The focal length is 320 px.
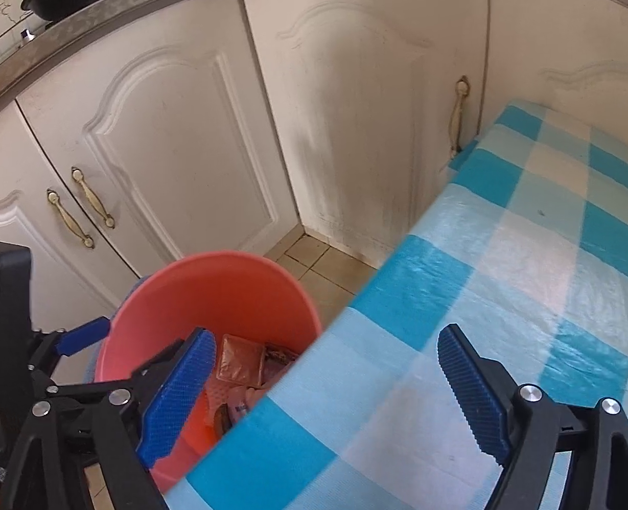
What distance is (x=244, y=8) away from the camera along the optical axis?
43.2 cm

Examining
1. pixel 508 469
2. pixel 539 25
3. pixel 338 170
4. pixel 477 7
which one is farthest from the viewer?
pixel 338 170

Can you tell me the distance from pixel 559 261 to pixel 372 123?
38.6cm

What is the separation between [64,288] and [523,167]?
64.4 centimetres

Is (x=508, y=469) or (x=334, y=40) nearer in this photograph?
(x=508, y=469)

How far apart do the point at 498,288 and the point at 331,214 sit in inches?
23.84

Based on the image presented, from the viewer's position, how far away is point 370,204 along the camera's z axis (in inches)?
23.99

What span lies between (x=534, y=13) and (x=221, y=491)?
0.44 metres

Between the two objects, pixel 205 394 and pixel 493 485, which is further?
pixel 205 394

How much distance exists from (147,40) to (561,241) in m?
0.55

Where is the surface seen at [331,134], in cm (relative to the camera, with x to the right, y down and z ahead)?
(3.1, -21.7, 54.0)

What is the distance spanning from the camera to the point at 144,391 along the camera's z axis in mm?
72

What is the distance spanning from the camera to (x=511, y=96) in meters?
0.28

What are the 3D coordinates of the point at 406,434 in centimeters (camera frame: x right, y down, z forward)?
(3.6, 7.2, 10.7)

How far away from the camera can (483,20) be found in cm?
23.4

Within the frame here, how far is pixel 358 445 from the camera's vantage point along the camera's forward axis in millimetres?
107

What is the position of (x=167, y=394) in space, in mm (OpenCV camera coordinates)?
(-41, 39, 76)

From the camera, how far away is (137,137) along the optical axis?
0.42 meters

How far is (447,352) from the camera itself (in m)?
0.10

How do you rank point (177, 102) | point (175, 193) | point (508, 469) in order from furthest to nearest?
point (175, 193), point (177, 102), point (508, 469)

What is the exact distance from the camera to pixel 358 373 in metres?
0.13

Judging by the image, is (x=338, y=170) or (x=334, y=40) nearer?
(x=334, y=40)

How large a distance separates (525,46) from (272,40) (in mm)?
406
